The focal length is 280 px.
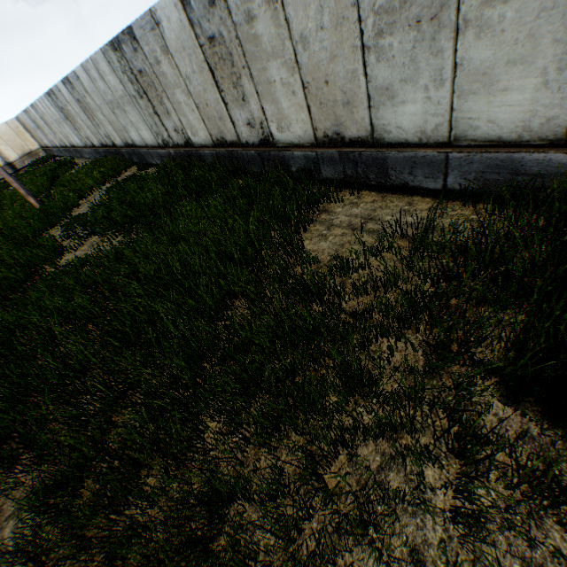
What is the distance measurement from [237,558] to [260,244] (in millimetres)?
4183

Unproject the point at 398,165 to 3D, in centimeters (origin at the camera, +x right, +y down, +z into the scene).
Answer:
(190, -196, 470)

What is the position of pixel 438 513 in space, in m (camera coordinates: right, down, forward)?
(1.18, 1.75, 2.16)

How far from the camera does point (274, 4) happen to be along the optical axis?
14.0 feet

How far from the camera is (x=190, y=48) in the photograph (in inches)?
237

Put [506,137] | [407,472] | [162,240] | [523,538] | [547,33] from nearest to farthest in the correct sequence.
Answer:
[523,538] → [407,472] → [547,33] → [506,137] → [162,240]

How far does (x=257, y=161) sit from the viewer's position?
7117 mm

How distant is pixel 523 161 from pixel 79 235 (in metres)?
10.3

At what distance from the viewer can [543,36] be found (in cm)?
280

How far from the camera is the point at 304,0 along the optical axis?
3961 mm

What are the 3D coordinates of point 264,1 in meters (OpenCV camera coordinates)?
(-0.29, -4.31, 4.33)

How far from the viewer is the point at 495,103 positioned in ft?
11.1

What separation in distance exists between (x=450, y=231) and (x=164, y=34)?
7.22m

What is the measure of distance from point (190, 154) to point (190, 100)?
2.06m

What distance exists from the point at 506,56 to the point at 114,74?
413 inches

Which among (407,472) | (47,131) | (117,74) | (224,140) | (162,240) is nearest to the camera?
(407,472)

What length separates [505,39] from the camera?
9.76ft

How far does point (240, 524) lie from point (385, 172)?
518 centimetres

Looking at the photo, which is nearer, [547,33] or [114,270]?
[547,33]

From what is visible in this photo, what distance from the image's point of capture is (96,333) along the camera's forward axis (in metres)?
5.13

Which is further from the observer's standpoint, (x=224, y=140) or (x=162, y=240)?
(x=224, y=140)

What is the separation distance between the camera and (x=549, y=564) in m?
1.83

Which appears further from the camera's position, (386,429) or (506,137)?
(506,137)
